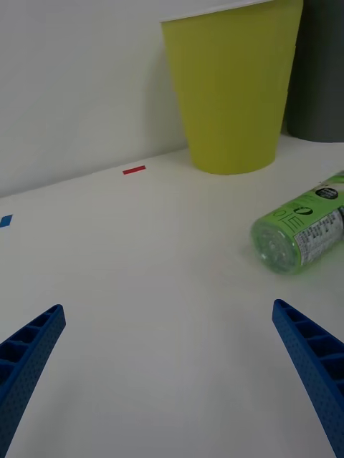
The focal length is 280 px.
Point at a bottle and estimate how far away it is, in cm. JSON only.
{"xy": [294, 236], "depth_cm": 25.5}
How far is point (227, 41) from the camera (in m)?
0.34
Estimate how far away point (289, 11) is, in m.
0.34
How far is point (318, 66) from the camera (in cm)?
45.4
